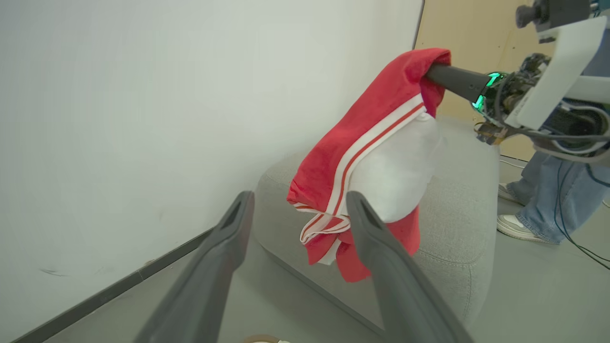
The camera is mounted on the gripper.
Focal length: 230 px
Along the viewing direction, how far away is the spot at column 259, row 148?
940 millimeters
Which is nearer in depth, the spot at column 489, row 325 or the spot at column 326, row 20?
the spot at column 489, row 325
Please tell me the depth of the spot at column 374, row 176 as seen from the camera.
223 millimeters
